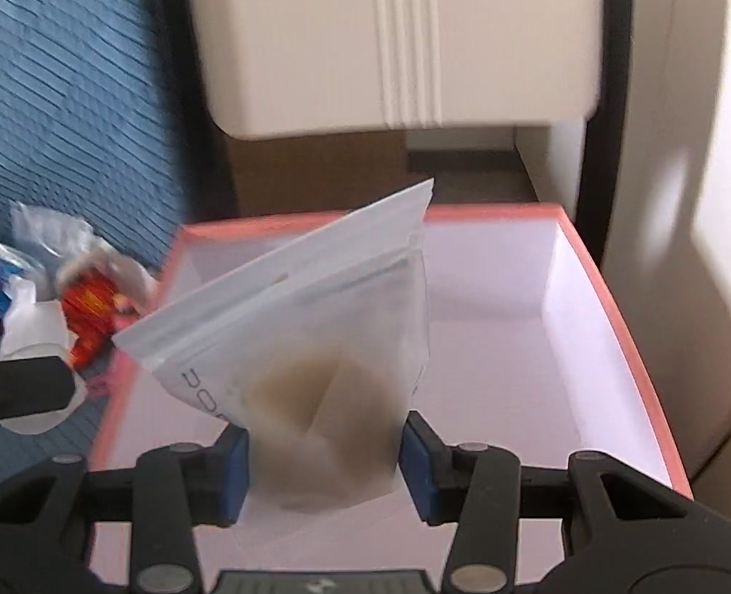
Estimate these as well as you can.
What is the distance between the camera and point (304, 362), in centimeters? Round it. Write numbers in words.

twelve centimetres

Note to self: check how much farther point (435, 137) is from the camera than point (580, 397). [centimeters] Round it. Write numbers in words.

eighty-seven centimetres

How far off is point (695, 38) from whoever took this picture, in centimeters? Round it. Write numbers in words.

forty centimetres

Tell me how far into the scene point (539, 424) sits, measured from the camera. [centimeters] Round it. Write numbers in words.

thirty-eight centimetres

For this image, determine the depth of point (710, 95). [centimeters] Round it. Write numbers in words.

thirty-nine centimetres

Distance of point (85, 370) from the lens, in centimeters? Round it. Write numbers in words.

forty-four centimetres

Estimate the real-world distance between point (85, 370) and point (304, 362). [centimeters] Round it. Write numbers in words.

forty centimetres

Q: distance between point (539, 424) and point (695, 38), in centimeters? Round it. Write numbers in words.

thirty-nine centimetres

